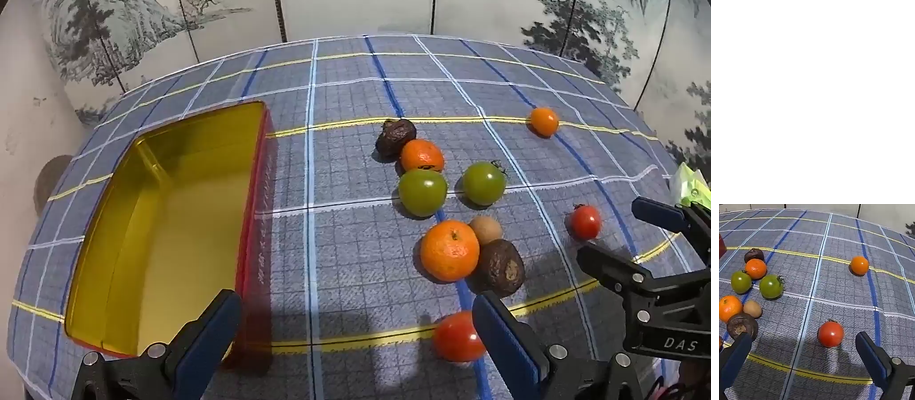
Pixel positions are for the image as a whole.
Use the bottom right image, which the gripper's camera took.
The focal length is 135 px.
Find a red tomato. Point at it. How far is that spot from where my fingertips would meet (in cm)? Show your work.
Where the fingertips would meet: pixel (803, 331), depth ≈ 12.9 cm
Red tomato: pixel (831, 334), depth ≈ 14.6 cm
Ahead = object depth − fingertip depth = 14.6 − 12.9 = 1.7 cm
Right of the fingertips ≈ 3.1 cm
Down from the fingertips ≈ 0.9 cm
Straight-line distance = √(ahead² + right² + down²) = √(1.7² + 3.1² + 0.9²) = 3.6 cm
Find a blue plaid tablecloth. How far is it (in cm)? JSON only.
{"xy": [848, 299], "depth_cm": 20.6}
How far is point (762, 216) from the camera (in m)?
0.447
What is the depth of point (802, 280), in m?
0.232
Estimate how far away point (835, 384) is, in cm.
13.0
